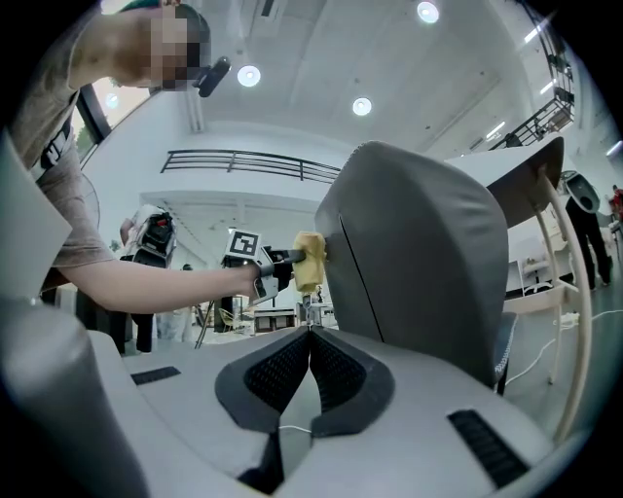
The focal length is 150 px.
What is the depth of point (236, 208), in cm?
305.3
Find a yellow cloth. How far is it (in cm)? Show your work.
Position in the image: (311, 264)
Edges: (306, 294), (311, 232)
Size in pixels = sqrt((311 - 306)^2 + (294 - 232)^2) = 62 px
Real size ≈ 16.8 cm
Depth = focal length * real size / size in pixels = 150 * 16.8 / 62 = 40.6 cm
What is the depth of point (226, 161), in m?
2.552
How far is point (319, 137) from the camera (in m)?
3.716
